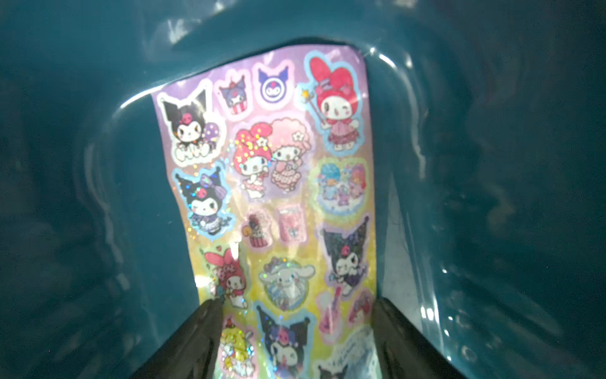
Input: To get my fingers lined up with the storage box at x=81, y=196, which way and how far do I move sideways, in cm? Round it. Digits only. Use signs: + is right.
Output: -8
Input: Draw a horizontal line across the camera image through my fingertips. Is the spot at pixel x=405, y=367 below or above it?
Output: below
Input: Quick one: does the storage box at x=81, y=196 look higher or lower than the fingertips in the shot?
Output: higher
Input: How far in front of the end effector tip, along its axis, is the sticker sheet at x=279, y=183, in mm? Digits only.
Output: 8
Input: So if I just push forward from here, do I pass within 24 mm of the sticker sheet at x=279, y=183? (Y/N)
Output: N
